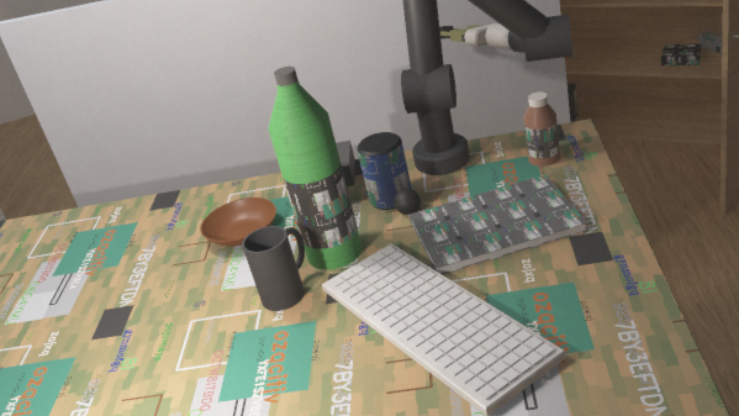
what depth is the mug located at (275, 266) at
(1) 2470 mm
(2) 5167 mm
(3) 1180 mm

(3) 1180 mm

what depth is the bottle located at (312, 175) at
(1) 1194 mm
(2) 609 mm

(1) 1194 mm

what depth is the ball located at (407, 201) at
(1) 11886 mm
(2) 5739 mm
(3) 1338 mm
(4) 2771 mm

(3) 1338 mm

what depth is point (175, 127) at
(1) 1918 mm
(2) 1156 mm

(1) 1918 mm

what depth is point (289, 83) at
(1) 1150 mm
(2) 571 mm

(1) 1150 mm

